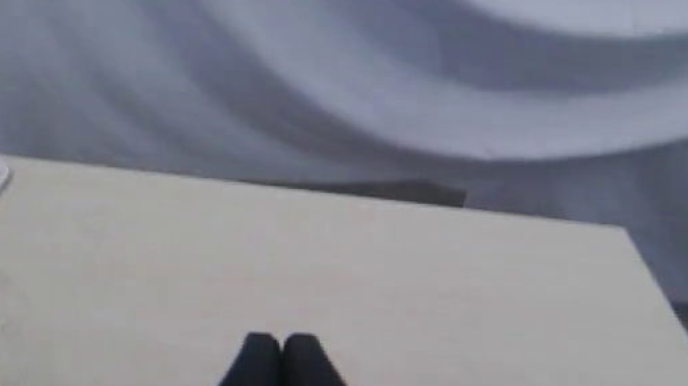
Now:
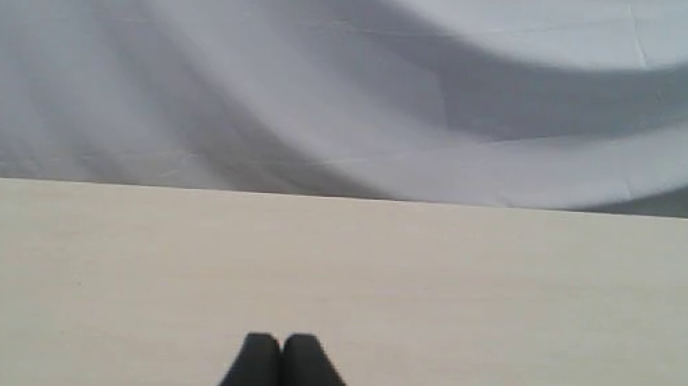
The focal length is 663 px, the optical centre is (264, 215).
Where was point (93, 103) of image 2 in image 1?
[109, 43]
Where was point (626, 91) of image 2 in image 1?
[615, 55]
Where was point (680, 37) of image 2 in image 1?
[673, 8]
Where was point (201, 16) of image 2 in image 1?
out of view
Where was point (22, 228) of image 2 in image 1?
[60, 223]
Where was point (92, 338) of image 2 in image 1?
[123, 339]
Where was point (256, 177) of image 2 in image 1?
[260, 117]
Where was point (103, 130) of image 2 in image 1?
[118, 68]
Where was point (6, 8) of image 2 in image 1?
out of view
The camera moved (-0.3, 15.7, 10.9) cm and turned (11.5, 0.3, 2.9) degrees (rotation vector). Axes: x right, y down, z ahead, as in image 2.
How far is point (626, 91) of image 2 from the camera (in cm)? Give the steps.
Same point in image 1: (615, 55)
Lens distortion: small
Without the rotation = (615, 55) rotated by (-11.5, -0.3, -2.9) degrees = (595, 175)
Disparity in y = 175 - 91 = 84 px
Pixels from centre = 175 - 215 = -40 px
Depth = (focal length * move down - pixels from centre * move ahead) / disparity = (663 * 15.7 - (-40) * 10.9) / 84 = (10409.1 - (-436)) / 84 = 10845.1 / 84 = 129.1 cm
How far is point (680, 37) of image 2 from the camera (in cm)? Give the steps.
Same point in image 1: (673, 8)
Lens distortion: small
Without the rotation = (673, 8) rotated by (-11.5, -0.3, -2.9) degrees = (643, 128)
Disparity in y = 128 - 37 = 91 px
Pixels from centre = 128 - 215 = -87 px
Depth = (focal length * move down - pixels from centre * move ahead) / disparity = (663 * 15.7 - (-87) * 10.9) / 91 = (10409.1 - (-948.3)) / 91 = 11357.4 / 91 = 124.8 cm
